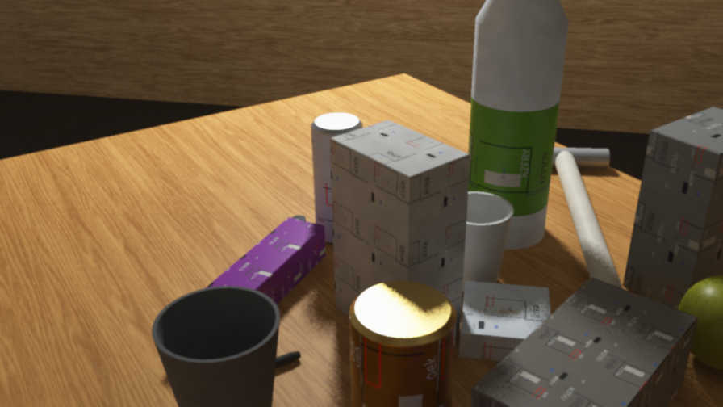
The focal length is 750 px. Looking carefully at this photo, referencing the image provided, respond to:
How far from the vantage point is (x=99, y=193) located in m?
0.93

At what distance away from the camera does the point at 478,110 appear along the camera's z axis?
2.451ft

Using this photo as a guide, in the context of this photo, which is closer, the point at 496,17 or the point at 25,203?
the point at 496,17

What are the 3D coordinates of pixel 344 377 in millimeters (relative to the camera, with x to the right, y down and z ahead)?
(-14, 144, 619)

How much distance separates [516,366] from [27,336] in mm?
435

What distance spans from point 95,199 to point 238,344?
16.32 inches

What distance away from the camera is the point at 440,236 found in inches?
23.85

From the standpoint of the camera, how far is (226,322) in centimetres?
57.6

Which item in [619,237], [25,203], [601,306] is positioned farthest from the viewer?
[25,203]

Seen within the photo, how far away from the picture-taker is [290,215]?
869 mm

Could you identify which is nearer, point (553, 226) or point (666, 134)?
point (666, 134)

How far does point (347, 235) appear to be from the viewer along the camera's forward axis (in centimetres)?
65.1

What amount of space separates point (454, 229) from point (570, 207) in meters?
0.28

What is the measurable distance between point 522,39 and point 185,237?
41.3cm

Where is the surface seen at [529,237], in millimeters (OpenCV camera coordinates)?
(178, 36, 793)

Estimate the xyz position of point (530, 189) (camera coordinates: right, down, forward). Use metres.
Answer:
(0.172, -0.014, 0.764)

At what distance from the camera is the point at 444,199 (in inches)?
23.31

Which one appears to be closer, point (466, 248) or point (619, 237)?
point (466, 248)

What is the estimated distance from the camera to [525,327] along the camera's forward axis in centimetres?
63.3

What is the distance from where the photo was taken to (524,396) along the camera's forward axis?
49.9cm

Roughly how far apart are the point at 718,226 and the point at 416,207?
0.28 meters

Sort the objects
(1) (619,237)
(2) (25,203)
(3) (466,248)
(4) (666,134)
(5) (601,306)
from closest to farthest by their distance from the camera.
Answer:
(5) (601,306) < (4) (666,134) < (3) (466,248) < (1) (619,237) < (2) (25,203)

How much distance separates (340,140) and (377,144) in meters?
0.03
